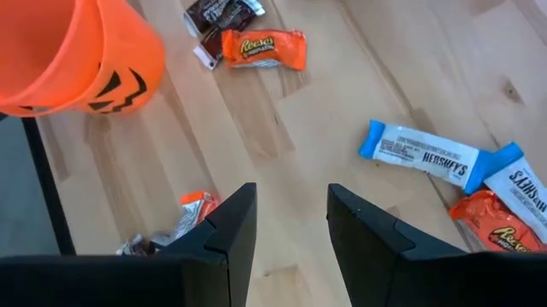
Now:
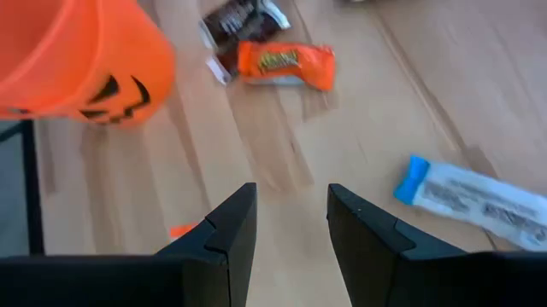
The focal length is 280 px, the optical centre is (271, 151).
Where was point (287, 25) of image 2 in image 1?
[262, 11]
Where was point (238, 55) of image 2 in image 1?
[222, 43]
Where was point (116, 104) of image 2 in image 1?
[118, 95]
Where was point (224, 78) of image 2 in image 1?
[210, 64]
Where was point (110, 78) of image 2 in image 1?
[113, 73]
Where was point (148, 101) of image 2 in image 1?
[144, 89]
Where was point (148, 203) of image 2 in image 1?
[156, 178]
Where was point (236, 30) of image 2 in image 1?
[216, 18]
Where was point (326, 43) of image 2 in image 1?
[297, 28]
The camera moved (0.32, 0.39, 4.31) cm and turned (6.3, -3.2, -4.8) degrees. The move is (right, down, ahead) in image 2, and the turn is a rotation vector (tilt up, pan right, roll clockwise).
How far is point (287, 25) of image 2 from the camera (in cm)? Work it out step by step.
Match in image 1: (262, 11)
Lens distortion: small
Without the rotation = (262, 11) rotated by (-6.3, 3.2, 4.8) degrees = (288, 48)
Disparity in y = 48 - 25 = 23 px
Pixels from centre = 48 - 151 = -103 px
Depth = (focal length * move down - pixels from centre * move ahead) / disparity = (280 * 0.39 - (-103) * 4.31) / 23 = (109.2 - (-443.93)) / 23 = 553.13 / 23 = 24.0 cm
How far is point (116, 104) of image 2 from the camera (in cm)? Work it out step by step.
Match in image 1: (118, 95)
Lens distortion: small
Without the rotation = (118, 95) rotated by (-6.3, 3.2, 4.8) degrees = (144, 116)
Disparity in x = 144 - 116 = 28 px
Pixels from centre = 144 - 271 = -127 px
Depth = (focal length * move right - pixels from centre * move ahead) / disparity = (280 * 0.32 - (-127) * 4.31) / 28 = (89.6 - (-547.37)) / 28 = 636.97 / 28 = 22.7 cm
